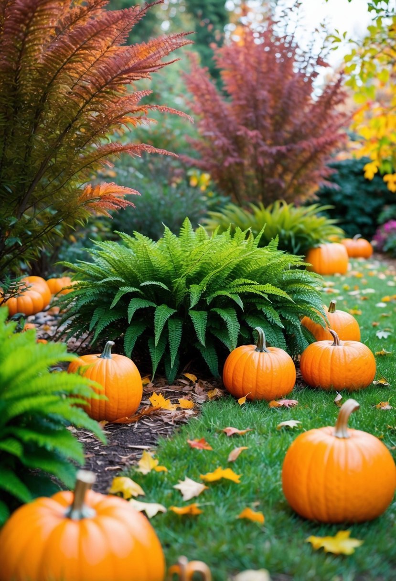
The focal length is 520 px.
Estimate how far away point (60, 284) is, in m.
5.590
